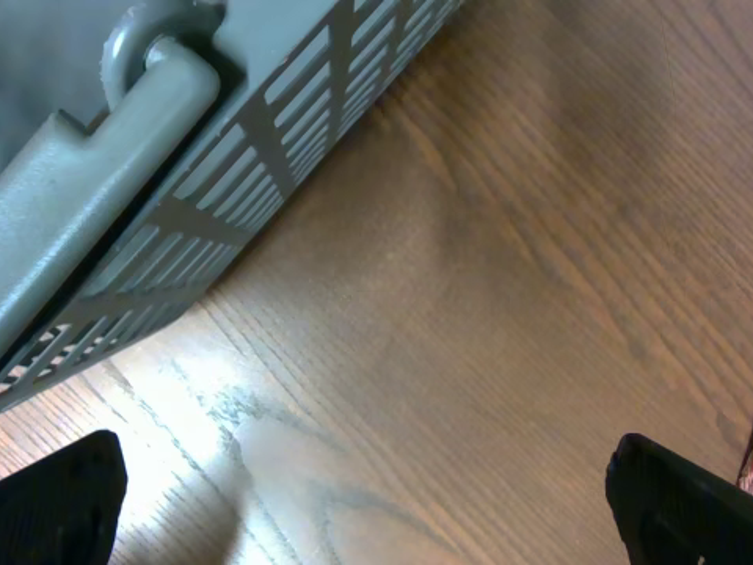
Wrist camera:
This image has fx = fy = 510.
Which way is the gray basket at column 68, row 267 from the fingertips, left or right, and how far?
Maybe 0.062 m left.
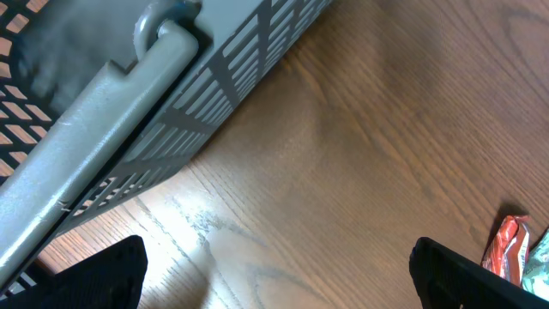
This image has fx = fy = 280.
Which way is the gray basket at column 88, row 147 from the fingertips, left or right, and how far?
Maybe 0.068 m left.
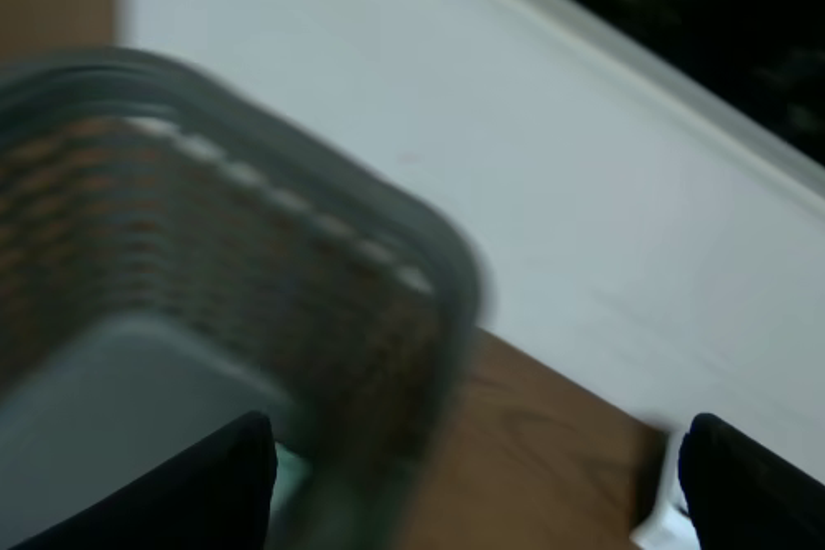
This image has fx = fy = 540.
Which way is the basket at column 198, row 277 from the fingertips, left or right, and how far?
Maybe 0.231 m left.
